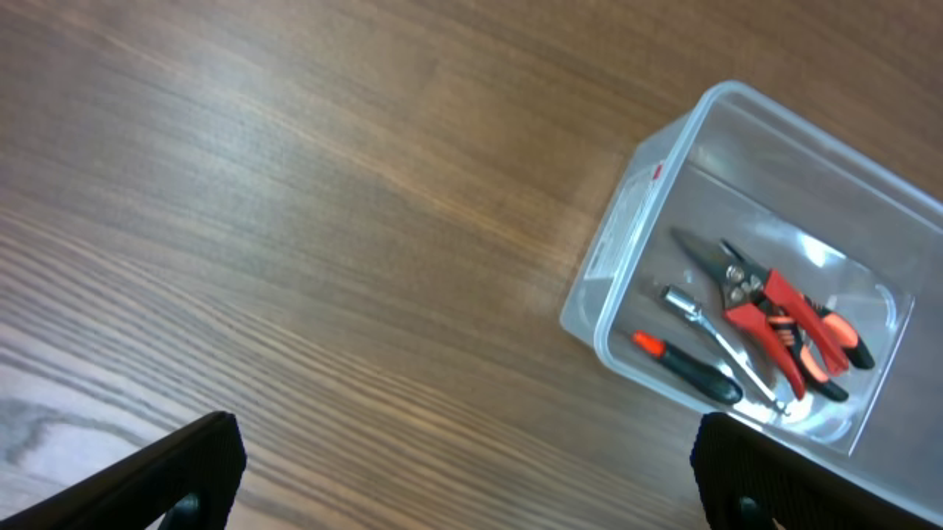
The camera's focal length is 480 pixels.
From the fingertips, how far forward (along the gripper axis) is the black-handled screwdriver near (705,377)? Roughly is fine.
That'd be 22 cm.
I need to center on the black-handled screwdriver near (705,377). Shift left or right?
Right for the black-handled screwdriver near (705,377).
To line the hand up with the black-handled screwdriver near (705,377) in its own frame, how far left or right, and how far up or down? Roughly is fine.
Move the gripper 18 cm to the right and 16 cm down.
